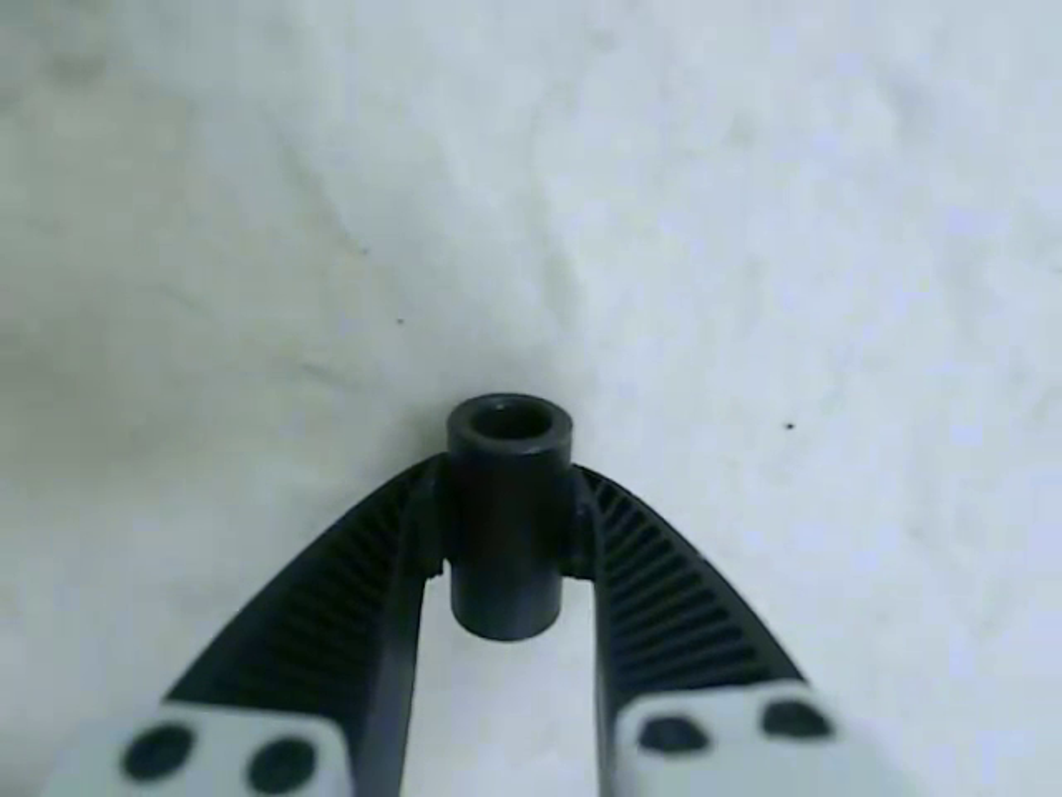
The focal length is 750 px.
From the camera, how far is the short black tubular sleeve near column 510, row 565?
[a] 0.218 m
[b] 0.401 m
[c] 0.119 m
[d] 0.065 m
c
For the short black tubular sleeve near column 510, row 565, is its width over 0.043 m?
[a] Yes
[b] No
b
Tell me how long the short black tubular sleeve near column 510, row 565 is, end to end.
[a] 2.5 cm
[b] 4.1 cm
b
